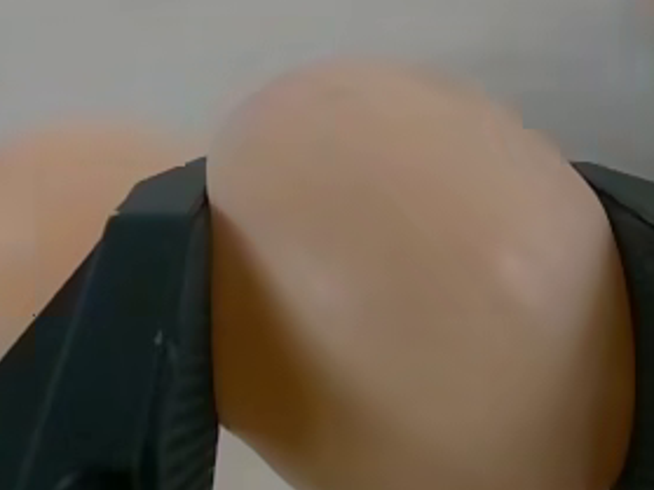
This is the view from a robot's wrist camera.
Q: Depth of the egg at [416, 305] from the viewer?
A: approx. 77 mm
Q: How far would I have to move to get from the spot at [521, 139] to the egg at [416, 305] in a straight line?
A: approx. 22 mm
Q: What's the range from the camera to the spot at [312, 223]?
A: approx. 80 mm
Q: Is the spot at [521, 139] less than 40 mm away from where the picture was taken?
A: no
